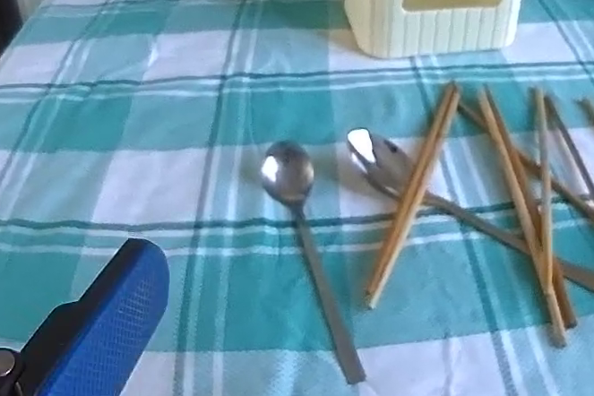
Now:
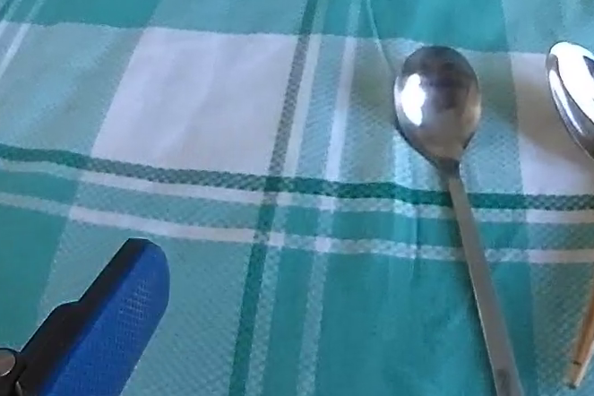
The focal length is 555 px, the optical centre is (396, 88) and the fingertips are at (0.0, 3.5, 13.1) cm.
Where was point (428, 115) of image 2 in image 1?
[279, 178]
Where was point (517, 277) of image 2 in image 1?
[337, 258]
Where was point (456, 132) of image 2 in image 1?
[297, 186]
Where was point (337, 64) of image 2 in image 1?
[231, 161]
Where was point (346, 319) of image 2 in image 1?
[241, 286]
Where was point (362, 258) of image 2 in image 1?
[248, 256]
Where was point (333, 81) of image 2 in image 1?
[229, 170]
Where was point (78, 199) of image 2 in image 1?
[86, 244]
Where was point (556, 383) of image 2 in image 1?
[362, 309]
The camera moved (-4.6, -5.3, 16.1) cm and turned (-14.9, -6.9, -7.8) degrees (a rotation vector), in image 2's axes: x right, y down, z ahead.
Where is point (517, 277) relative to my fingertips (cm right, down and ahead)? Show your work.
In image 1: (337, 258)
Lens distortion: noticeable, but triangulation still works here
Without the rotation = (337, 258) rotated by (14.9, 6.9, 7.8) degrees = (393, 104)
Parallax in y = 104 - 277 = -173 px
Pixels from centre = 104 - 88 = 16 px
Depth = (focal length * move down - pixels from centre * move ahead) / parallax = (555 * (-5.3) - 16 * 16.1) / (-173) = (-2941.5 - 257.6) / (-173) = -3199.1 / (-173) = 18.5 cm
Right of the camera ≈ 4.3 cm
Down from the camera ≈ 6.7 cm
Offset = (right, down, depth) - fingertips = (4.3, 6.7, 18.5) - (0.0, 3.5, 13.1) = (4.3, 3.2, 5.4) cm
Would closing now pinch that exact spot? no
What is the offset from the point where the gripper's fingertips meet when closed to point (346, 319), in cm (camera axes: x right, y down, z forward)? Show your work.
In image 1: (241, 286)
Lens distortion: noticeable, but triangulation still works here
Without the rotation = (241, 286) rotated by (14.9, 6.9, 7.8) degrees = (303, 115)
Parallax in y = 115 - 319 = -204 px
Pixels from centre = 115 - 88 = 27 px
Depth = (focal length * move down - pixels from centre * move ahead) / parallax = (555 * (-5.3) - 27 * 16.1) / (-204) = (-2941.5 - 434.7) / (-204) = -3376.2 / (-204) = 16.6 cm
Right of the camera ≈ -1.6 cm
Down from the camera ≈ 7.4 cm
Offset = (right, down, depth) - fingertips = (-1.6, 7.4, 16.6) - (0.0, 3.5, 13.1) = (-1.6, 3.9, 3.5) cm
Would closing now pinch that exact spot? no
